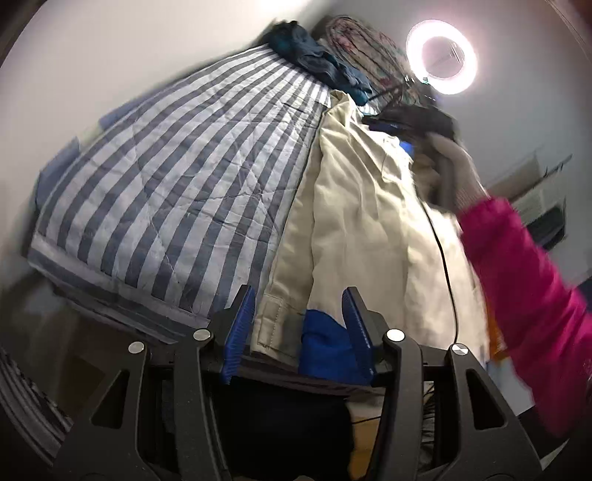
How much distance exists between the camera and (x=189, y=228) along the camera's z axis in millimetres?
157

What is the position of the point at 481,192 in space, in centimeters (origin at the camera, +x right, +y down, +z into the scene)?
(25.8, -5.9, 23.9)

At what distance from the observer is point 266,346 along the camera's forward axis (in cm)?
13.9

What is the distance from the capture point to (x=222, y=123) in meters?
0.223

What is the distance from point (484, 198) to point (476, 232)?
0.051m

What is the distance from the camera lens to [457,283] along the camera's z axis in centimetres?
42.3

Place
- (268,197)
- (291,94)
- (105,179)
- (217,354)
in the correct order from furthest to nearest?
(291,94)
(268,197)
(105,179)
(217,354)

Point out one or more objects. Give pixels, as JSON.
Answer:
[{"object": "black cable", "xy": [443, 259]}, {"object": "ring light", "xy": [442, 57]}]

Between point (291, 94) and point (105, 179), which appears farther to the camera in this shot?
point (291, 94)

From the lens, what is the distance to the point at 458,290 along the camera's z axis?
41.6 centimetres

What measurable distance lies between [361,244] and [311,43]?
0.536m

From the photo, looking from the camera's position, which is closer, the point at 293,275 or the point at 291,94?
the point at 293,275

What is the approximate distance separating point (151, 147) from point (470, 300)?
0.691 meters

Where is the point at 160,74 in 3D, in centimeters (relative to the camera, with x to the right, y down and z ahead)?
(-16.4, -19.2, 18.8)

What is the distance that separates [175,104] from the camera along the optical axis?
0.620 ft

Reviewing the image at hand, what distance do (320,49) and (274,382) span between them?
0.675 metres

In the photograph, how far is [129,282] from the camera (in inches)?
4.72

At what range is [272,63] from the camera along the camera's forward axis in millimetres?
379
